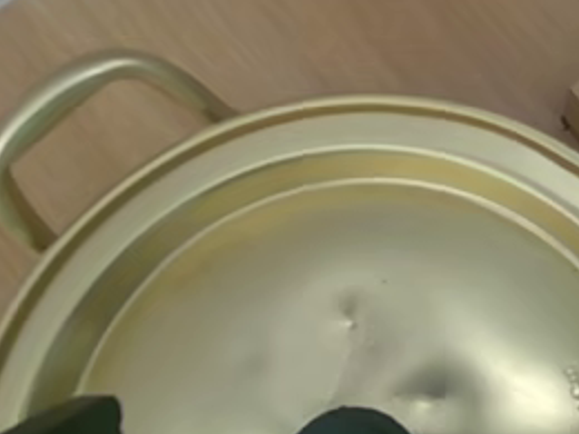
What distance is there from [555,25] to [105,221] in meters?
0.154

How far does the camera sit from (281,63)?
288 millimetres

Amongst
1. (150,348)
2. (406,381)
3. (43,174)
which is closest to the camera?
(406,381)

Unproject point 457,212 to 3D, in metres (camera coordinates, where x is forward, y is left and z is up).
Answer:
(0.193, -0.038, 0.001)

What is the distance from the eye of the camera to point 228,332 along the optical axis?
19.6 centimetres

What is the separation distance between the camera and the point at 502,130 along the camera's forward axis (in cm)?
18.9

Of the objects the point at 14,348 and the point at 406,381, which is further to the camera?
the point at 14,348

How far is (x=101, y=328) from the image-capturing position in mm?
205

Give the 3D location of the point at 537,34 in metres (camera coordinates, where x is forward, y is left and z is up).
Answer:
(0.270, -0.079, 0.059)

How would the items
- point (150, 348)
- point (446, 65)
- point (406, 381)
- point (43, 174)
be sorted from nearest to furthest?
point (406, 381) → point (150, 348) → point (446, 65) → point (43, 174)

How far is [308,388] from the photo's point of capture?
185 millimetres

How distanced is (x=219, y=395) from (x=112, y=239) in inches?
1.70

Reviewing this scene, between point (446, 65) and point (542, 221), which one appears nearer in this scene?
point (542, 221)

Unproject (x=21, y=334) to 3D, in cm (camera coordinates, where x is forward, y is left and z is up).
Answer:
(20.4, 5.7, -2.6)

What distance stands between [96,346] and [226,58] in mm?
121

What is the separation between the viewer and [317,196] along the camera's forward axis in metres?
0.202

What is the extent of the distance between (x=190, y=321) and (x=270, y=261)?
0.86 inches

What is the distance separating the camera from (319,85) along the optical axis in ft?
0.928

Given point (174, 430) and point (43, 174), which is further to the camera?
point (43, 174)

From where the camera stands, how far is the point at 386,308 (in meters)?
0.188

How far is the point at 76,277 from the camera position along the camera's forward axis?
204 mm

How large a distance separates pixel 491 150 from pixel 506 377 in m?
0.050
